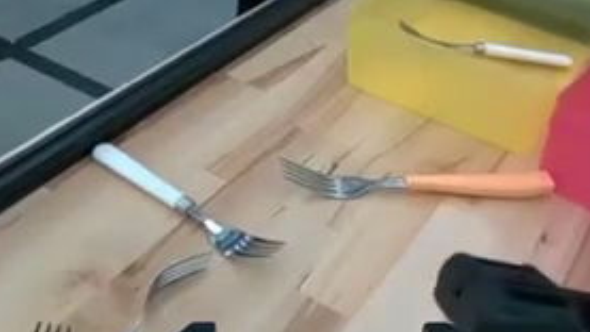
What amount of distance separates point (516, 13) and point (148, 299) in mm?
527

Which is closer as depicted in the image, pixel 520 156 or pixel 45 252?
pixel 45 252

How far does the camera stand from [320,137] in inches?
21.47

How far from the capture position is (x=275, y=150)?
524 mm

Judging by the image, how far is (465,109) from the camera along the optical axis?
56.2cm

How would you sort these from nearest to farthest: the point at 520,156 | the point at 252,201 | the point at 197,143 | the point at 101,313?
the point at 101,313, the point at 252,201, the point at 197,143, the point at 520,156

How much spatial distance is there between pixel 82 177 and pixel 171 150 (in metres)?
0.071

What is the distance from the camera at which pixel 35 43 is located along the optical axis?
7.148ft

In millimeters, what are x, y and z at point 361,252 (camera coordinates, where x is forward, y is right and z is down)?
(450, 42, 57)

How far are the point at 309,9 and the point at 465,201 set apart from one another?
292mm

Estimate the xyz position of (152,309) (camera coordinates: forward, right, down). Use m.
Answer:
(0.392, -0.083, 0.084)

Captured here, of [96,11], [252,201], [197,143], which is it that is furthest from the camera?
[96,11]

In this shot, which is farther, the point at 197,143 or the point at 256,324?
the point at 197,143

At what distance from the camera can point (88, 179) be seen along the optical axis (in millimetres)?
474

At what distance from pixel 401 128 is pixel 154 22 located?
1.929 m

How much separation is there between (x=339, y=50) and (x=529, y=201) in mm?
233

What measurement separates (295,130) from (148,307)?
20.7 centimetres

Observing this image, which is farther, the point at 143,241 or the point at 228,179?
the point at 228,179

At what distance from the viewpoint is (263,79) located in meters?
0.600

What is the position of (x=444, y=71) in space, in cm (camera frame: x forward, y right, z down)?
(55.6, 11.5, -7.3)

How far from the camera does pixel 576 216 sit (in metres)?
0.506

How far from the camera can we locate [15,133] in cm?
181.9

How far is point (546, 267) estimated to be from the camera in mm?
461
